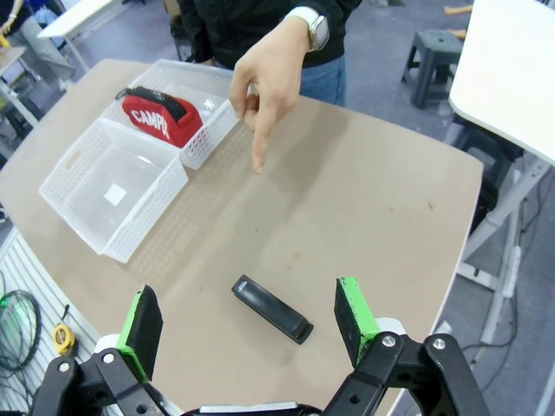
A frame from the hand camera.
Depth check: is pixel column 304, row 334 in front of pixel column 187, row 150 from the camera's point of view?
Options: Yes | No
Yes
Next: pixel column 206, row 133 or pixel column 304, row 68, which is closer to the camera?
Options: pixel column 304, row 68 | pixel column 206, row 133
pixel column 206, row 133
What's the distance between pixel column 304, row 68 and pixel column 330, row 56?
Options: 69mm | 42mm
69mm
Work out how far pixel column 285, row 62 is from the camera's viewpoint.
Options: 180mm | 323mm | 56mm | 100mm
323mm
